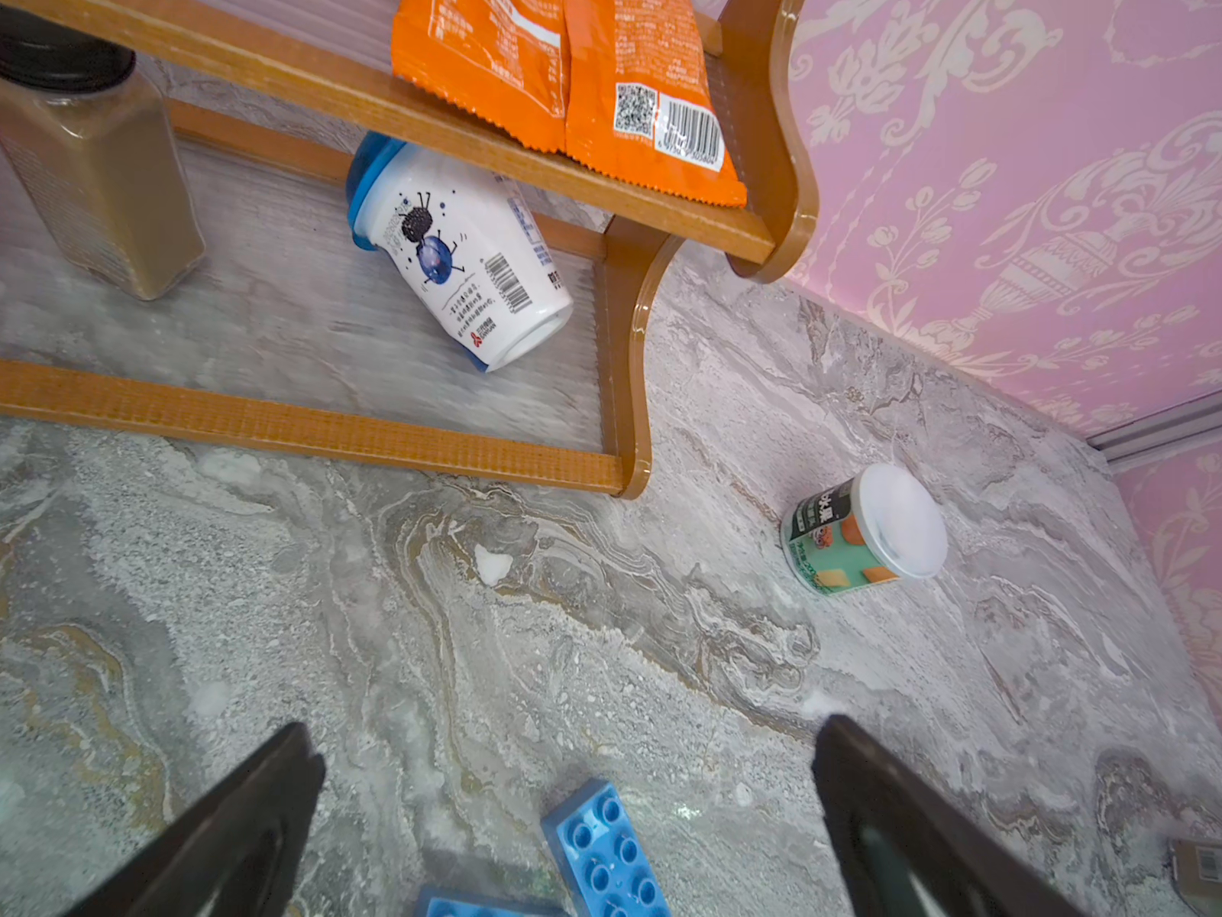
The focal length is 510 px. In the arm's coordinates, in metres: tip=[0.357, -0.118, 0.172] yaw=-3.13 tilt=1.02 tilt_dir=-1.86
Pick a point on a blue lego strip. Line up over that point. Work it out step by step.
Blue lego strip: at (597, 851)
Going straight down, the gripper lands at: (413, 740)
Offset right in the picture ~ 0.079 m
Offset up in the picture ~ -0.040 m
Picture right, in the arm's axes = (cos(yaw), sin(yaw)) = (cos(-3.13), sin(-3.13)) = (-1.000, -0.012)
Picture up, in the arm's axes = (-sin(yaw), cos(yaw)) = (0.012, -1.000)
Move = offset right * picture right + offset up * picture up = 0.079 * (-1.000, -0.012) + (-0.040) * (0.012, -1.000) = (-0.079, 0.039) m
Goal = tip + move = (0.357, -0.118) + (-0.079, 0.039) = (0.278, -0.079) m
Distance to move = sqrt((-0.079)**2 + 0.039**2) = 0.088 m
Lined up already (within 0.02 m)? 0.088 >= 0.02, so no
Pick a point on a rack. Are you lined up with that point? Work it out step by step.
Rack: at (185, 33)
Going straight down, the gripper lands at: (413, 740)
Offset right in the picture ~ -0.105 m
Offset up in the picture ~ 0.152 m
Picture right, in the arm's axes = (cos(yaw), sin(yaw)) = (cos(-3.13), sin(-3.13)) = (-1.000, -0.012)
Picture up, in the arm's axes = (-sin(yaw), cos(yaw)) = (0.012, -1.000)
Move = offset right * picture right + offset up * picture up = -0.105 * (-1.000, -0.012) + 0.152 * (0.012, -1.000) = (0.107, -0.151) m
Goal = tip + move = (0.357, -0.118) + (0.107, -0.151) = (0.464, -0.269) m
Distance to move = sqrt(0.107**2 + (-0.151)**2) = 0.185 m
Lined up (within 0.02 m)? 0.185 >= 0.02, so no
